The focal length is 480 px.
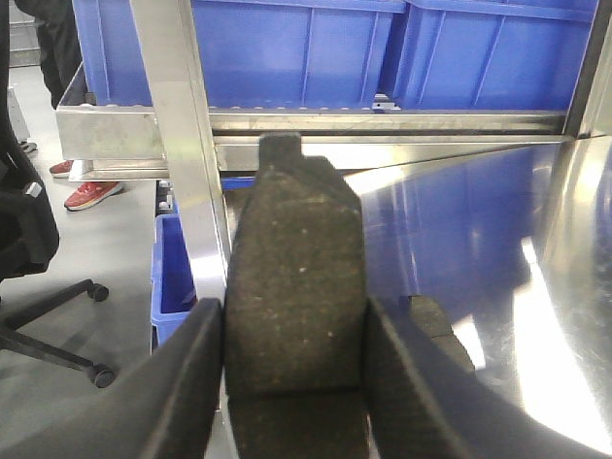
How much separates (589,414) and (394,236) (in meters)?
0.256

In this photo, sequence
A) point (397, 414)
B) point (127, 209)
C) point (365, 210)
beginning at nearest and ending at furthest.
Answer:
point (397, 414)
point (365, 210)
point (127, 209)

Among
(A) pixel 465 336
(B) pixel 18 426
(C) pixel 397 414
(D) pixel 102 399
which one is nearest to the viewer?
(D) pixel 102 399

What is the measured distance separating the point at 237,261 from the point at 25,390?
1.446m

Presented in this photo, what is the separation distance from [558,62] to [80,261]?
1.617m

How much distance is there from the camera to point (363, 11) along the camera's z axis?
0.692 m

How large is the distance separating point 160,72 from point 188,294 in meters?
0.586

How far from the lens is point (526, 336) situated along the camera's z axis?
0.434 meters

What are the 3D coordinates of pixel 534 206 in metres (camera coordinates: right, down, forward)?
(0.286, -0.030, 0.606)

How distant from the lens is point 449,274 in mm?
504

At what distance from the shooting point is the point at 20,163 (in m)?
1.143

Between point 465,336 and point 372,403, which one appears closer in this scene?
point 372,403

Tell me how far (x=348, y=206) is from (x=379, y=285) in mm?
397

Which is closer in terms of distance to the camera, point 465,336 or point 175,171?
point 465,336

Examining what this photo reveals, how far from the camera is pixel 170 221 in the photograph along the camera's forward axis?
43.13 inches

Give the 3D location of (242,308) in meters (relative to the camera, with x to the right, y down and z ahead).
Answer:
(-0.014, 0.017, 0.106)

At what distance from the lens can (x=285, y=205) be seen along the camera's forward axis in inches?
4.08

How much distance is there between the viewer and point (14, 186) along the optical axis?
3.637ft

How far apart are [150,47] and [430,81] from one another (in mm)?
434

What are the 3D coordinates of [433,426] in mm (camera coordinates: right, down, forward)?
(20, 31, 77)

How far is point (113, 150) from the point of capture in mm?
630

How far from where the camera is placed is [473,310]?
0.461 m
